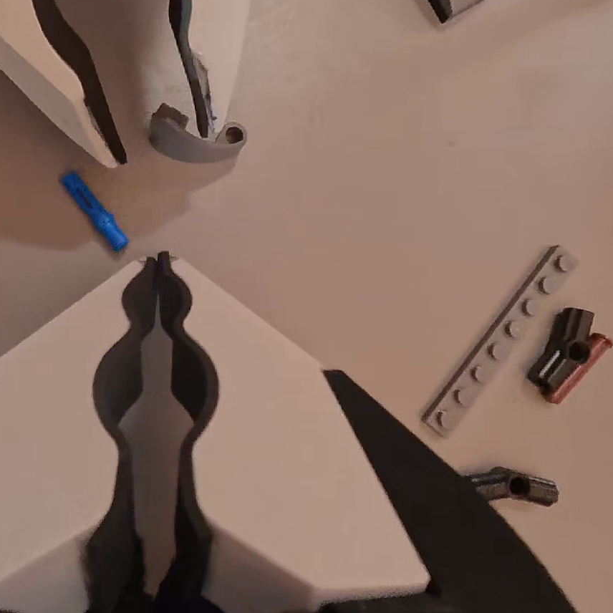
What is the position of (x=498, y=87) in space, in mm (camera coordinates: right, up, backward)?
(51, 64, -191)

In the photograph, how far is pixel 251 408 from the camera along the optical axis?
0.287ft

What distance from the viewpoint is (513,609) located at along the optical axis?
6.9 cm

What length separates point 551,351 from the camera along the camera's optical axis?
187 millimetres

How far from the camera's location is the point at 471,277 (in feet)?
0.604

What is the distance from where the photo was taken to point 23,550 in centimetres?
6.0

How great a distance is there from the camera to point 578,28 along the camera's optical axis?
0.201 metres

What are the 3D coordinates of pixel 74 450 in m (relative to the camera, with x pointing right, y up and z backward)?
(-0.032, -0.020, -0.074)

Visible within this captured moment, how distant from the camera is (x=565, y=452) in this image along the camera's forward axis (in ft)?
0.625

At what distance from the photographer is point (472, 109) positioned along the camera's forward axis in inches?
7.38

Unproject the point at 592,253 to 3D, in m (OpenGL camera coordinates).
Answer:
(0.078, 0.015, -0.198)

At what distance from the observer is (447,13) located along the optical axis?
181 millimetres
